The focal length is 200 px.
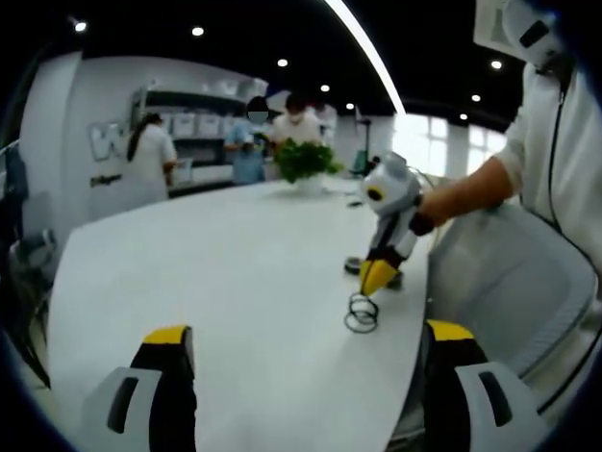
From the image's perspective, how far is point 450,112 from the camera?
354.6 cm

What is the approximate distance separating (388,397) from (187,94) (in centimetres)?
266.3

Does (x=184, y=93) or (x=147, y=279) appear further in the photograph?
(x=184, y=93)

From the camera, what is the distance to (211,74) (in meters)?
2.250

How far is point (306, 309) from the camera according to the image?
0.268m

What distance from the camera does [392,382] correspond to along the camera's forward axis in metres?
0.149

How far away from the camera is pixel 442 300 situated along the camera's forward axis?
0.273m

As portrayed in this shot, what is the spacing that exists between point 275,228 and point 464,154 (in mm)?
5371

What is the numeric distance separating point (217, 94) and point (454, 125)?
5172mm

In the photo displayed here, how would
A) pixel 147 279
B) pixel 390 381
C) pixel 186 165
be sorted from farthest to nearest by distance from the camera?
1. pixel 186 165
2. pixel 147 279
3. pixel 390 381

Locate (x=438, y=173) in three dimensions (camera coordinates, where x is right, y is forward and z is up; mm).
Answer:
(3384, 4104, 1321)

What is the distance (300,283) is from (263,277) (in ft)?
0.210

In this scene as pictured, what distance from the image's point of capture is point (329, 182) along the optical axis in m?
1.676

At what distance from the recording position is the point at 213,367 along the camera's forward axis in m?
0.162

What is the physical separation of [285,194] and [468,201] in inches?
36.60

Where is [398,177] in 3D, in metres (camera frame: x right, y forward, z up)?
(0.131, 0.249, 0.066)

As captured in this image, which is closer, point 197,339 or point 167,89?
point 197,339

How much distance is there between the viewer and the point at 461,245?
0.330 meters

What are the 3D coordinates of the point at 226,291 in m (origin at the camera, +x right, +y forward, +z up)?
(-0.116, 0.293, -0.102)

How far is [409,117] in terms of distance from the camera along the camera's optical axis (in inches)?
167.73

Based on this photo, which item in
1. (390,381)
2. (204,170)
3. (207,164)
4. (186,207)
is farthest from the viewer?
(207,164)

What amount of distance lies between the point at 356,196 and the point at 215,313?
3.405 ft
